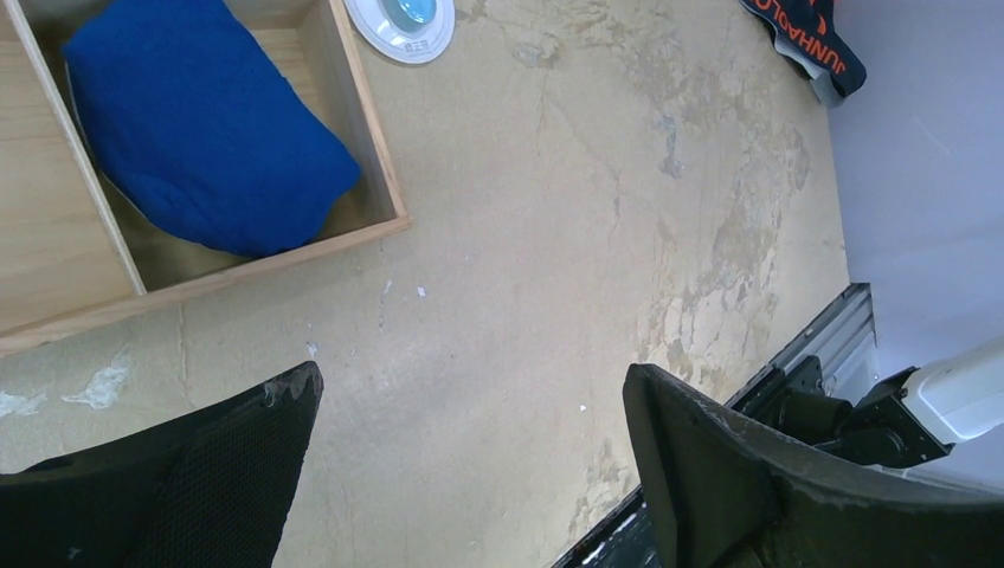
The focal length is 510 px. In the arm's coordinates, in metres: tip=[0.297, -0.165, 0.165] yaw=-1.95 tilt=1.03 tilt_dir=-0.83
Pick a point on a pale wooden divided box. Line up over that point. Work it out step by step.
Pale wooden divided box: pixel (95, 269)
Spot straight below the gripper: (325, 346)
Offset right in the picture ~ -0.098 m
Offset up in the picture ~ 0.035 m
Picture right, in the arm's axes = (cos(yaw), sin(yaw)) = (cos(-1.95), sin(-1.95)) = (-0.370, -0.929)
Picture up, in the arm's axes = (-sin(yaw), cos(yaw)) = (0.929, -0.370)
Move = offset right * picture right + offset up * picture up = -0.098 * (-0.370, -0.929) + 0.035 * (0.929, -0.370) = (0.069, 0.078) m
Target = tip + move = (0.297, -0.165) + (0.069, 0.078) = (0.366, -0.087) m
Length of the move = sqrt(0.069**2 + 0.078**2) = 0.104 m
Lined up already (within 0.02 m)? 0.104 >= 0.02, so no
